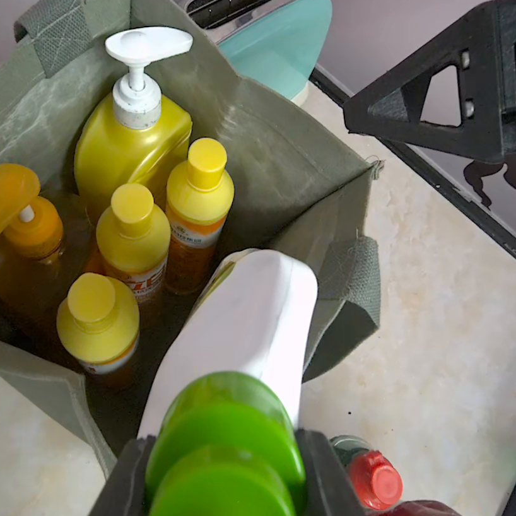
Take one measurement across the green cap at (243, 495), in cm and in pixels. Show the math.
Physical size ≈ 2.8 cm
Edges: (148, 494), (304, 496)
Apparent size = √((304 − 148)² + (496 − 494)²) = 156 px
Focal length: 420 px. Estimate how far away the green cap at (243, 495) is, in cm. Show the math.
Depth = focal length × physical size ÷ apparent size = 420 × 2.8 ÷ 156 = 7.5 cm
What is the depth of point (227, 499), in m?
0.067
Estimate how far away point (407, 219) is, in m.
0.604
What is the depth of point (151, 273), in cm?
31.9
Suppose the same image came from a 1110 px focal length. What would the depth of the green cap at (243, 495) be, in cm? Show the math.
Depth = focal length × physical size ÷ apparent size = 1110 × 2.8 ÷ 156 = 19.9 cm
